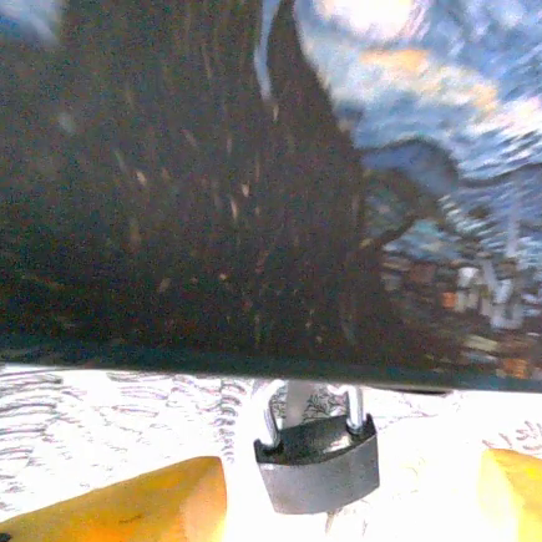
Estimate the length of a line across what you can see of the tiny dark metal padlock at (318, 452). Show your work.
Physical size ~ 3.3 cm
Edge pixels: (258, 463), (377, 442)
Apparent size = sqrt((377 - 258)**2 + (463 - 442)**2) = 121 px
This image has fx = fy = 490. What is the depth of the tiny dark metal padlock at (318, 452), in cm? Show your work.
Depth = focal length * physical size / apparent size = 490 * 3.3 / 121 = 13.4 cm
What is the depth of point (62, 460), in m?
0.11
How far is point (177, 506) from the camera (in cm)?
7.2
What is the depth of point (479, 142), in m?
0.08
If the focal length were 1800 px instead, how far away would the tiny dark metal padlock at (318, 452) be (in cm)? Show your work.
Depth = focal length * physical size / apparent size = 1800 * 3.3 / 121 = 49.1 cm
